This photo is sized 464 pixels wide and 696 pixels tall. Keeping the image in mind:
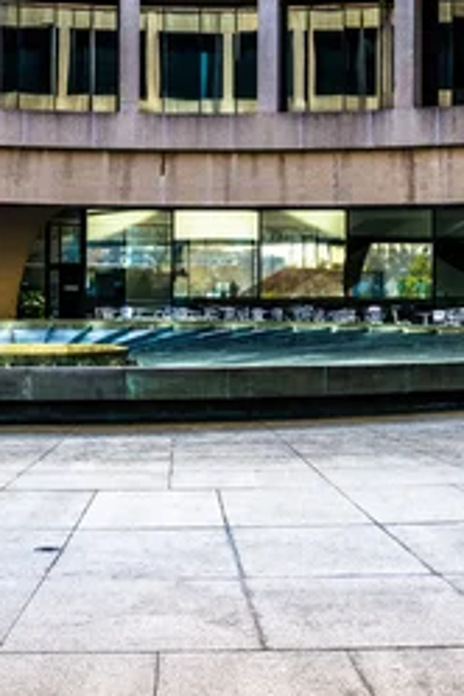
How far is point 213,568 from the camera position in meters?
6.13

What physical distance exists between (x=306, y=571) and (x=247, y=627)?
3.39 feet

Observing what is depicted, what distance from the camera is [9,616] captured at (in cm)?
529

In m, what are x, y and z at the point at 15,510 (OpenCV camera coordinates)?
(-1.56, 1.15, 7.76)

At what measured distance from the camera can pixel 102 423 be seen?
12.8 m

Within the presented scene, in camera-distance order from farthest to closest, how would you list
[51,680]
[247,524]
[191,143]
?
1. [191,143]
2. [247,524]
3. [51,680]

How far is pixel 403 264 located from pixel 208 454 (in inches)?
960

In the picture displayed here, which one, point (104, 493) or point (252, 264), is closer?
point (104, 493)

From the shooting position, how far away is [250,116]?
31.1 meters

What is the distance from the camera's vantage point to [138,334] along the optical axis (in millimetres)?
20040

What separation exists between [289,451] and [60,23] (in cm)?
2480

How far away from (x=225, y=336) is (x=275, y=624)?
14722 millimetres

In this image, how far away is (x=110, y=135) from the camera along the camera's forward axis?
3094 cm

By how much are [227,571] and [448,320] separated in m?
25.6

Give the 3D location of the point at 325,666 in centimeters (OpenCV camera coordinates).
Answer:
(40, 133, 462)

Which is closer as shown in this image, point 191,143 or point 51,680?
point 51,680

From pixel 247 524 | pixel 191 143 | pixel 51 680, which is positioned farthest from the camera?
pixel 191 143

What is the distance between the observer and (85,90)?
106 ft

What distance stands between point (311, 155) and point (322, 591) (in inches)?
1044

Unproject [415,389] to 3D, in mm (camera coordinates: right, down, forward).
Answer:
(2269, 495, 13169)

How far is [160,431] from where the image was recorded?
1219 cm

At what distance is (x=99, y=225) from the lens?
116ft

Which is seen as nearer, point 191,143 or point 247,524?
point 247,524
